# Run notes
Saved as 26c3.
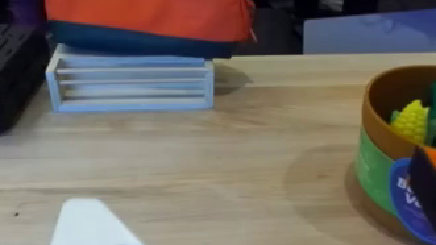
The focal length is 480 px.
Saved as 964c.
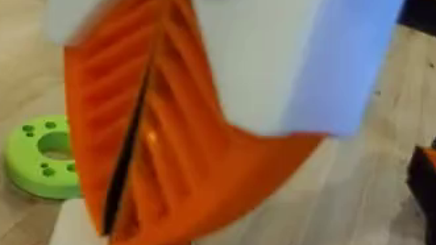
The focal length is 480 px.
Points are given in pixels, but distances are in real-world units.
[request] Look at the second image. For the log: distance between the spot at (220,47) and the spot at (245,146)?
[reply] 0.9 inches.
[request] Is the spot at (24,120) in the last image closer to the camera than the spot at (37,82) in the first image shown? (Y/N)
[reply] Y.
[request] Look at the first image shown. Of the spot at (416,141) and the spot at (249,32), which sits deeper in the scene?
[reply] The spot at (249,32).
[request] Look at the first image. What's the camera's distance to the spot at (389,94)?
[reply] 16.9 inches.
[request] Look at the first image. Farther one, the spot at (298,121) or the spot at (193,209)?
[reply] The spot at (298,121).
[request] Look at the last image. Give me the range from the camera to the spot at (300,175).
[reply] 18.4 inches.
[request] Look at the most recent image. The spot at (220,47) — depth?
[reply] 4.0 inches.
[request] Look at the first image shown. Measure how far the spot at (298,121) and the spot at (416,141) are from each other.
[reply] 7.1 inches.
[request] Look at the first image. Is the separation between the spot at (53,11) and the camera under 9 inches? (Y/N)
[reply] N.
